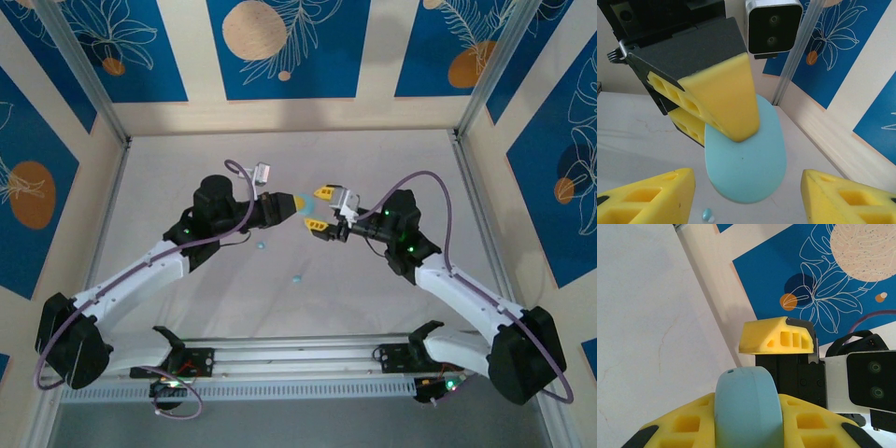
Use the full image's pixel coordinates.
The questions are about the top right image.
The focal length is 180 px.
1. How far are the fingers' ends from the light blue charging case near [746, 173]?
About 0.009 metres from the light blue charging case near [746, 173].
